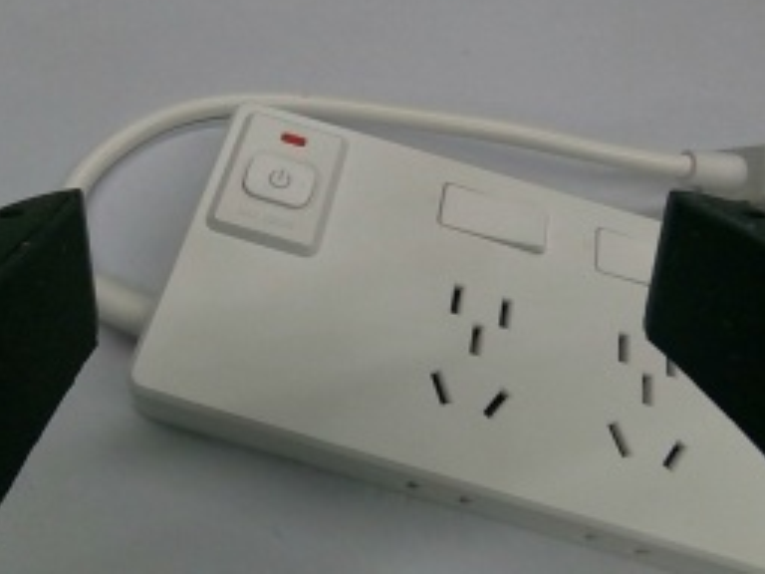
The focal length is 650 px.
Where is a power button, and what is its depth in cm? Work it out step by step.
Pixel: (279, 177)
Endpoints: (250, 170), (312, 191)
Apparent size = √((312 − 250)² + (191 − 170)²) = 65 px
Real size ≈ 1.7 cm
Distance from the camera = focal length × real size ÷ apparent size = 650 × 1.7 ÷ 65 = 17.0 cm
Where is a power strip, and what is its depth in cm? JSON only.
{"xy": [395, 339], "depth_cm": 15.6}
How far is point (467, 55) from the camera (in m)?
0.238
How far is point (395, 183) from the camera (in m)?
0.178
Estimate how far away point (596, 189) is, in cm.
21.6
